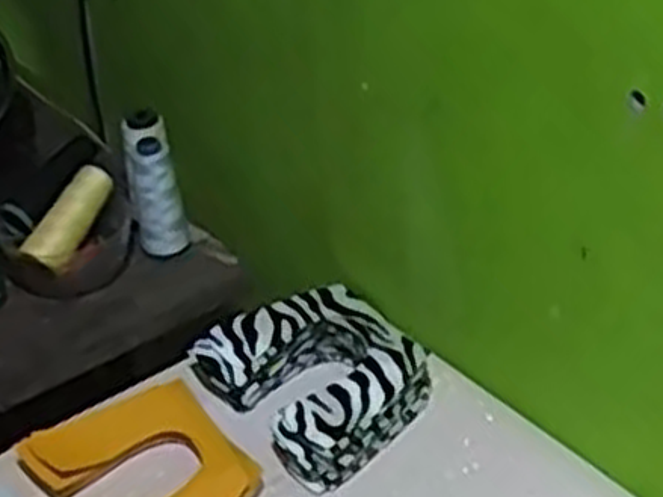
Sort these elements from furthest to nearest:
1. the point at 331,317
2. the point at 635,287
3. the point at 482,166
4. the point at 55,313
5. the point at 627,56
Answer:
the point at 55,313 > the point at 331,317 > the point at 482,166 > the point at 635,287 > the point at 627,56

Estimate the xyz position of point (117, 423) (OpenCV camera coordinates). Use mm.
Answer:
(-162, 133, 850)

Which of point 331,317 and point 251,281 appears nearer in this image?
point 331,317

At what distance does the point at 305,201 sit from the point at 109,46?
34.4 centimetres

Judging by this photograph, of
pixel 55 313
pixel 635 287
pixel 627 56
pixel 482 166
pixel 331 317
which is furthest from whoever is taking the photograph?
pixel 55 313

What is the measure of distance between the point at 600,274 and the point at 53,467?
412 mm

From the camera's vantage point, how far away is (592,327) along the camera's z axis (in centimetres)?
75.8

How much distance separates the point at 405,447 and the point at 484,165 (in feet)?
0.712

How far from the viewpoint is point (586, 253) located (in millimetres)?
736

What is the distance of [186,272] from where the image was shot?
1.079 meters

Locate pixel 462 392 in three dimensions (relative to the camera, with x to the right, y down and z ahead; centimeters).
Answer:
(10.2, 11.2, 87.6)

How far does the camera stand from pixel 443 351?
909 millimetres

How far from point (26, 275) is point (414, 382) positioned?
0.399 meters

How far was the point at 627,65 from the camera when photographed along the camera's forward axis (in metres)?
0.645

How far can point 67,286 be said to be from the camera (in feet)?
3.430

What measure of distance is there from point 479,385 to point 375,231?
0.160 metres

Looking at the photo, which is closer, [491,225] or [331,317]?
[491,225]

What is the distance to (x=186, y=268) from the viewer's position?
1.085m

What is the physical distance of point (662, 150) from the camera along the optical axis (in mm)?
652

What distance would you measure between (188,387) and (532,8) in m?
0.390

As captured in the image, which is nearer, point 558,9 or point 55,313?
point 558,9

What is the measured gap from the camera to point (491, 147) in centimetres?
77.9

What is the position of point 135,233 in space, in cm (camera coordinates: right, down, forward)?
(-18.5, -1.4, 106.4)
